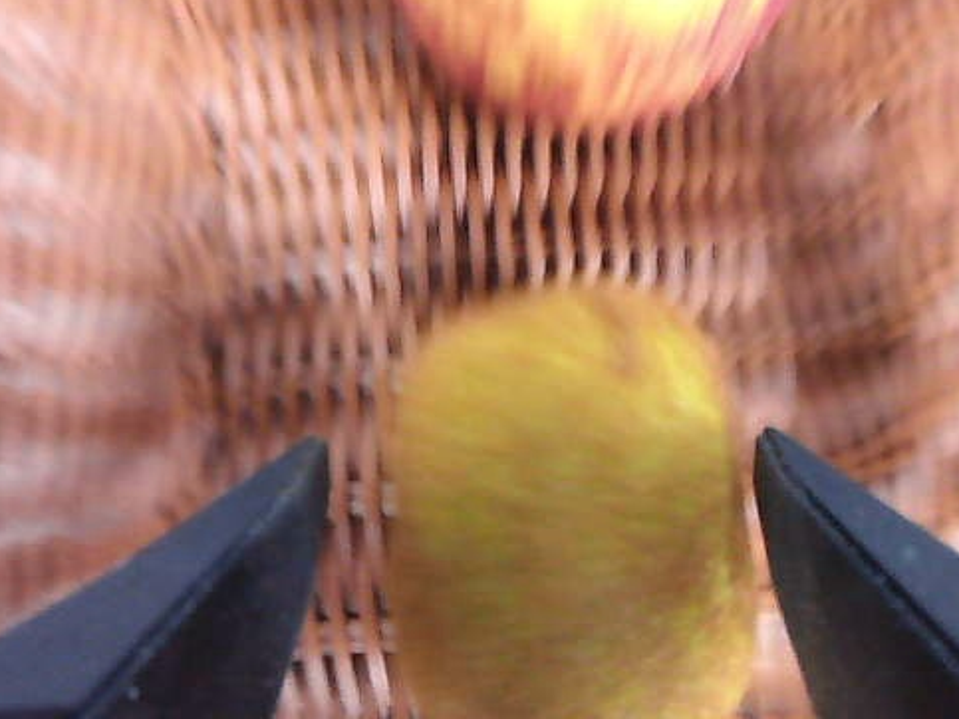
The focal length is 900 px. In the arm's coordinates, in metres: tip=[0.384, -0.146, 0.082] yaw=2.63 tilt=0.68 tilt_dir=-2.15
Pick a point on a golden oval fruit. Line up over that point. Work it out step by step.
Golden oval fruit: at (570, 503)
Going straight down, the gripper lands at: (552, 460)
Offset right in the picture ~ 0.002 m
Offset up in the picture ~ -0.006 m
Picture right, in the arm's axes = (cos(yaw), sin(yaw)) = (cos(2.63), sin(2.63)) = (-0.872, 0.490)
Picture up, in the arm's axes = (-sin(yaw), cos(yaw)) = (-0.490, -0.872)
Move = offset right * picture right + offset up * picture up = 0.002 * (-0.872, 0.490) + (-0.006) * (-0.490, -0.872) = (0.001, 0.006) m
Target = tip + move = (0.384, -0.146) + (0.001, 0.006) = (0.385, -0.140) m
Distance to move = sqrt(0.001**2 + 0.006**2) = 0.006 m
Already lined up (within 0.02 m)? 0.006 < 0.02, so yes
